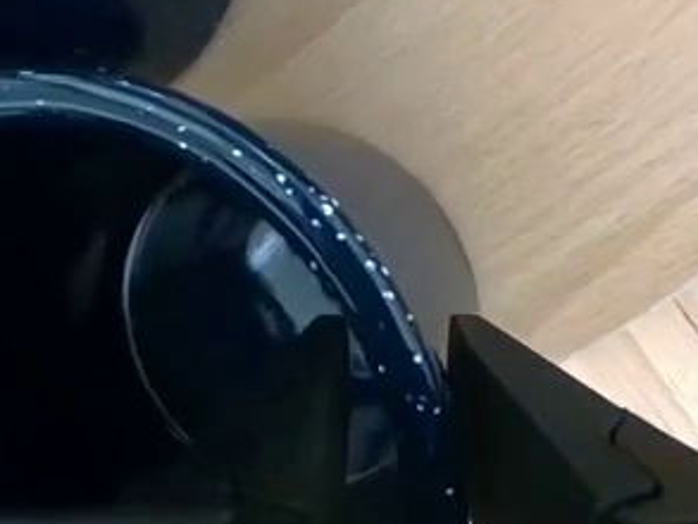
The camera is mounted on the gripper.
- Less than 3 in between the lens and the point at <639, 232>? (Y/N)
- N
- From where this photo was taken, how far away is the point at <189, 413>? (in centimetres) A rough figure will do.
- around 16 cm
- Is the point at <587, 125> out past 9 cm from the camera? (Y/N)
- Y
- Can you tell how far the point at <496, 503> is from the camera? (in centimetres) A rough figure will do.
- around 9 cm
